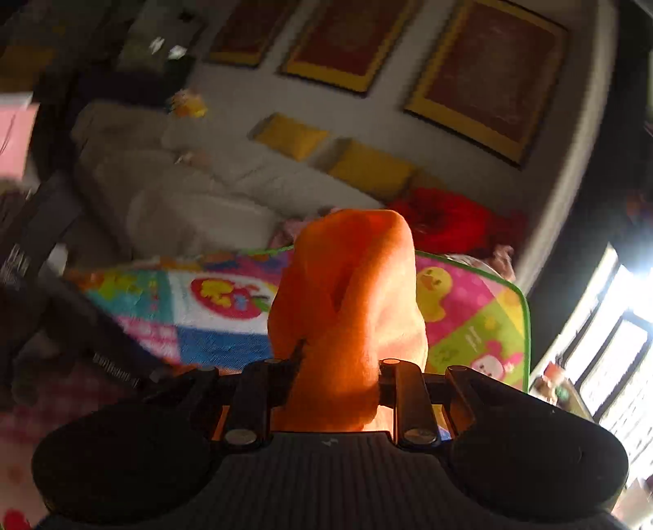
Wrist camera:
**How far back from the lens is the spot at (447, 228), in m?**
Approximately 1.054 metres.

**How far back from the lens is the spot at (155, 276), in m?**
Approximately 0.437 metres.

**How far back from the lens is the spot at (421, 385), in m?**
Approximately 0.081 metres.

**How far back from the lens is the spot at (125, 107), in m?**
Approximately 1.582 metres.

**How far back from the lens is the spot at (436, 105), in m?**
Approximately 1.349 metres.

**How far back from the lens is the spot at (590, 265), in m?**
Approximately 0.891 metres.

